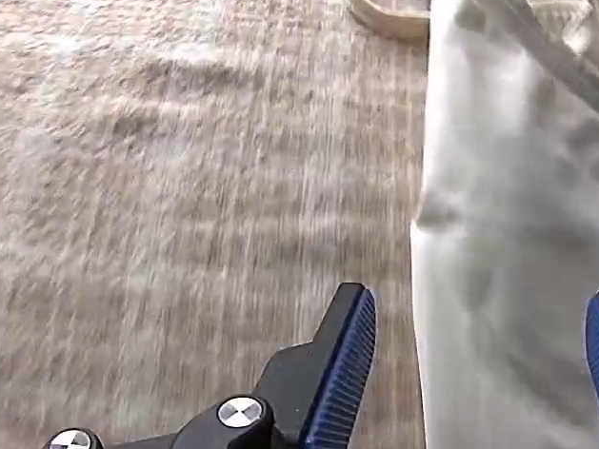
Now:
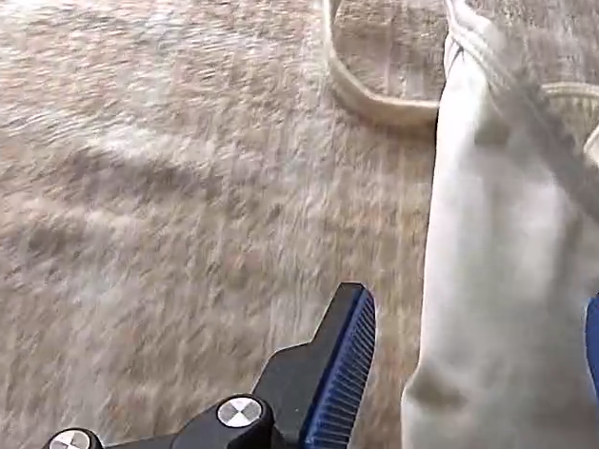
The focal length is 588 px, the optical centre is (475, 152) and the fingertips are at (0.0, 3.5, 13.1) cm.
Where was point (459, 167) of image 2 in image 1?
[446, 40]
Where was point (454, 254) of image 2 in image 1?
[445, 102]
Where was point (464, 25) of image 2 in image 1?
out of view
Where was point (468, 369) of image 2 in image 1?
[461, 189]
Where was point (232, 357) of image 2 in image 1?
[273, 203]
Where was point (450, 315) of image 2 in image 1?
[445, 147]
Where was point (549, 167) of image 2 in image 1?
[522, 44]
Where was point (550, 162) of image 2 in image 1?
[523, 40]
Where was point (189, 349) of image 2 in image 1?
[240, 197]
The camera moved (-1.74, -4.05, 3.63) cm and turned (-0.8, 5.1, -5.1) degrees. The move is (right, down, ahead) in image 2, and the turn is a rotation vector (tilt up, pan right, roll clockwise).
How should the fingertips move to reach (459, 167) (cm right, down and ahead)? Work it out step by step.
In image 1: (446, 40)
Lens distortion: small
Corrected for the turn = (446, 40) rotated by (0.8, -5.1, 5.1) degrees = (404, 26)
Parallax in y = 26 - 167 = -141 px
Pixels from centre = 26 - 152 = -126 px
Depth = (focal length * move down - pixels from centre * move ahead) / parallax = (588 * (-4.05) - (-126) * 3.63) / (-141) = (-2381.4 - (-457.38)) / (-141) = -1924.02 / (-141) = 13.6 cm
Right of the camera = (x - centre x) * depth / focal length = (459 - 475) * 13.6 / 588 = -0.4 cm
Down from the camera = (y - centre y) * depth / focal length = (167 - 152) * 13.6 / 588 = 0.3 cm
Offset = (right, down, depth) - fingertips = (-0.4, 0.3, 13.6) - (0.0, 3.5, 13.1) = (-0.4, -3.2, 0.5) cm
Between the fingers? no
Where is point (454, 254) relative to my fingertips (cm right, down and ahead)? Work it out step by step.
In image 1: (445, 102)
Lens distortion: small
Corrected for the turn = (445, 102) rotated by (0.8, -5.1, 5.1) degrees = (397, 88)
Parallax in y = 88 - 254 = -166 px
Pixels from centre = 88 - 152 = -64 px
Depth = (focal length * move down - pixels from centre * move ahead) / parallax = (588 * (-4.05) - (-64) * 3.63) / (-166) = (-2381.4 - (-232.32)) / (-166) = -2149.08 / (-166) = 12.9 cm
Right of the camera = (x - centre x) * depth / focal length = (454 - 475) * 12.9 / 588 = -0.5 cm
Down from the camera = (y - centre y) * depth / focal length = (254 - 152) * 12.9 / 588 = 2.2 cm
Offset = (right, down, depth) - fingertips = (-0.5, 2.2, 12.9) - (0.0, 3.5, 13.1) = (-0.5, -1.3, -0.2) cm
Between the fingers? maybe
